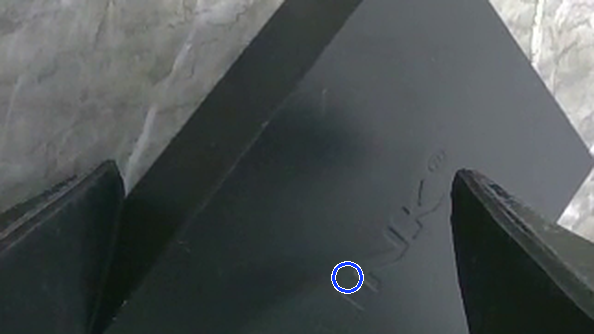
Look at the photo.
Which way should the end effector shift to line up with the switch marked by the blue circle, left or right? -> right
